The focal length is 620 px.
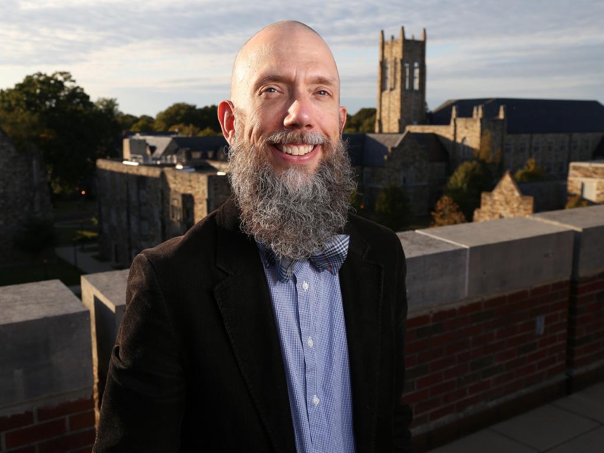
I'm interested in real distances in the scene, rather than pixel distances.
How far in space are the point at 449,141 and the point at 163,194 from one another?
41.1 meters

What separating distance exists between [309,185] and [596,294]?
3.34 metres

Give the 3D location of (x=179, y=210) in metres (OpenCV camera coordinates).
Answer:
(-5.64, -0.72, 28.52)

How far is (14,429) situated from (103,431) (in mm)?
875

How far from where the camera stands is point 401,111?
7869cm

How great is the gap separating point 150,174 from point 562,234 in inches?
1117

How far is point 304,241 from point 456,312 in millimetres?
2057

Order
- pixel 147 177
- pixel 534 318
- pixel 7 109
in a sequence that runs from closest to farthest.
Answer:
pixel 534 318 < pixel 147 177 < pixel 7 109

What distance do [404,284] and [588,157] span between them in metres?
82.7

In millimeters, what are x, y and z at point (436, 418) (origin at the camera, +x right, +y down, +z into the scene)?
(800, 1140, 3672)

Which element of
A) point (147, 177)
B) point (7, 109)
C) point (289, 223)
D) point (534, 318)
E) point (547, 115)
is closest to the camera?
point (289, 223)

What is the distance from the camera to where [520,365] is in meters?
4.06

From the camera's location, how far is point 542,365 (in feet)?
13.8

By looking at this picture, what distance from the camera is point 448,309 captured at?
363 cm

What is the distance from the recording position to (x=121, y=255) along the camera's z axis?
3444cm

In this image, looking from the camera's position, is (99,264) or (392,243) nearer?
(392,243)

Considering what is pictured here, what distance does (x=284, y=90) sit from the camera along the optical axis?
1.85m

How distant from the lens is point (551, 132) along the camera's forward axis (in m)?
73.4

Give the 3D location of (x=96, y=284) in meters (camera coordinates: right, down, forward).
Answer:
(-0.92, 0.26, 2.77)

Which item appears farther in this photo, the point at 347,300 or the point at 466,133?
the point at 466,133

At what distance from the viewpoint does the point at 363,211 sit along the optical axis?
4884 centimetres

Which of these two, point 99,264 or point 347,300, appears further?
point 99,264

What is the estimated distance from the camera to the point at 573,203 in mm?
29281
